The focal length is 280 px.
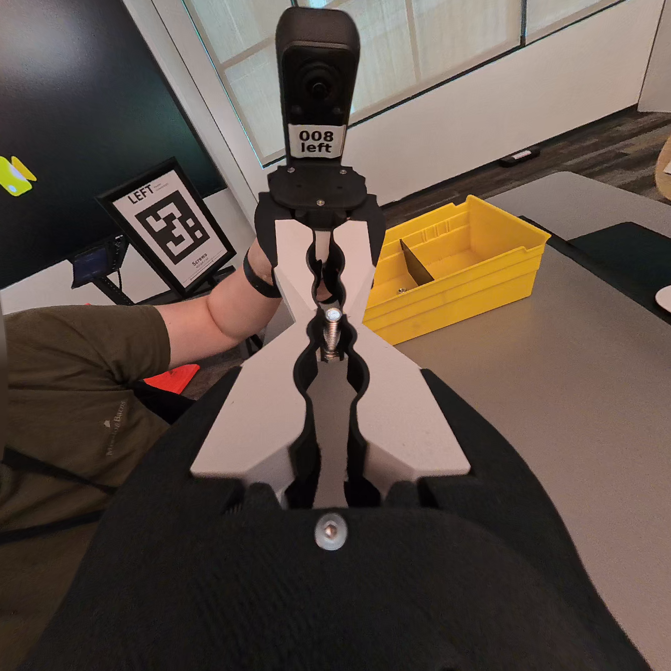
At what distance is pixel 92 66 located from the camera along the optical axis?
101.8 centimetres

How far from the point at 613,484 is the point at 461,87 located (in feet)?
9.930

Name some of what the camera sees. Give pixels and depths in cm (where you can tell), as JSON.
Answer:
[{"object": "bolt", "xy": [331, 334], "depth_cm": 13.8}, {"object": "bin", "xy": [472, 276], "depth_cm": 38.5}, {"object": "black divider", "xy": [413, 265]}]

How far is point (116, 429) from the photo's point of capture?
371mm

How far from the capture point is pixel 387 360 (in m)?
0.096

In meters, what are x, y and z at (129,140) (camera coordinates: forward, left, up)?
(1.157, 0.847, 0.802)

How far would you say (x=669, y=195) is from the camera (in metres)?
0.301

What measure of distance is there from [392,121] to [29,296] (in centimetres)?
331.3

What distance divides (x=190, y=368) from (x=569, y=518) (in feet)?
6.608

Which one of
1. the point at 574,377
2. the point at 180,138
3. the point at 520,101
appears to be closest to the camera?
the point at 574,377

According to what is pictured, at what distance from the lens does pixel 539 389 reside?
33.2 centimetres

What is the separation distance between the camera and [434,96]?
7.513ft

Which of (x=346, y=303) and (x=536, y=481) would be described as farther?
(x=346, y=303)

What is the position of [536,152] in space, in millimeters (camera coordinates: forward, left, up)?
(2409, -1724, 1566)

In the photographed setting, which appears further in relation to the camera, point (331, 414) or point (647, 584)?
point (331, 414)

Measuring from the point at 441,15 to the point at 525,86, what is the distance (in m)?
0.859

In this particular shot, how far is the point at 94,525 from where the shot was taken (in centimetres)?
31.5

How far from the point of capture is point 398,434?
0.234ft
